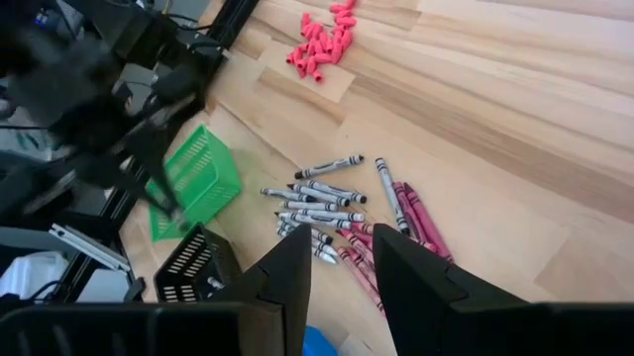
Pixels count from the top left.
### sideways offset the red crayon at [432, 232] vs gripper
(in mm)
right by 93

### So how far away from us is the red crayon at [432, 232] in this picture? (in mm)
282

### How should I move, left or right, to get my gripper in line with the thin grey-white wax crayon at [353, 159]?
right

